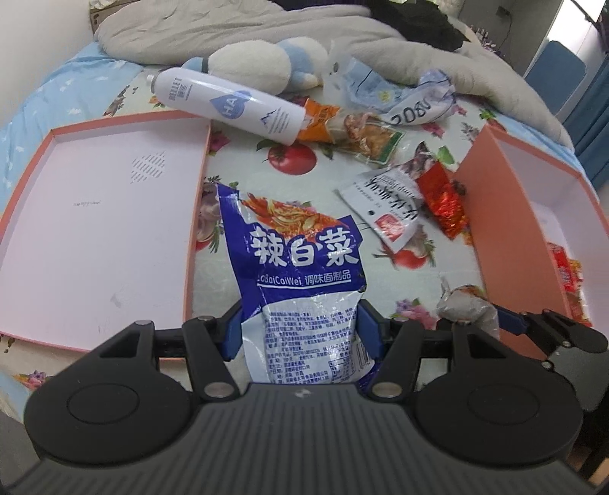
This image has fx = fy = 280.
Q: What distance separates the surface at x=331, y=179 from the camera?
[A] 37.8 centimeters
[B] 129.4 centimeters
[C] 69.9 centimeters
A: [A]
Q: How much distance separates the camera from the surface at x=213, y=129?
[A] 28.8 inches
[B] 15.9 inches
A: [B]
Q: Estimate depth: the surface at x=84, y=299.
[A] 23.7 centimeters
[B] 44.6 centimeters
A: [A]
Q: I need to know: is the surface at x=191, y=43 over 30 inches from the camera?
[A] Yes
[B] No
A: [B]
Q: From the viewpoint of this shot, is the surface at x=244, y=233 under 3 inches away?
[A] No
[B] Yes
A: [A]
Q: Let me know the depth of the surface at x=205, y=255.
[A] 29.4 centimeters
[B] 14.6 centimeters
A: [A]
